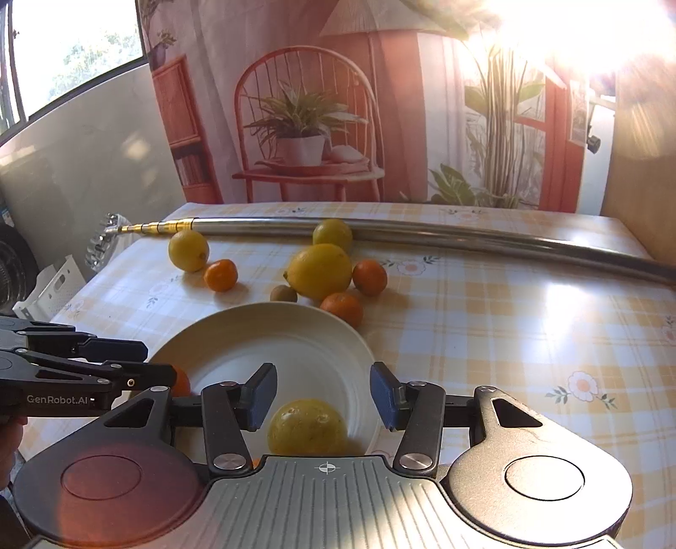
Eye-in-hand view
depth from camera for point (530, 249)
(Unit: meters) 0.308 meters
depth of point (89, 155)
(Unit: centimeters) 98.2 centimeters
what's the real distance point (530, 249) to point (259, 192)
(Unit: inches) 32.0 inches
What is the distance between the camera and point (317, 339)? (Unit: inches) 10.3 inches
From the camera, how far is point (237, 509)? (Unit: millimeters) 43 millimeters
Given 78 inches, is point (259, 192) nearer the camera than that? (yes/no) yes
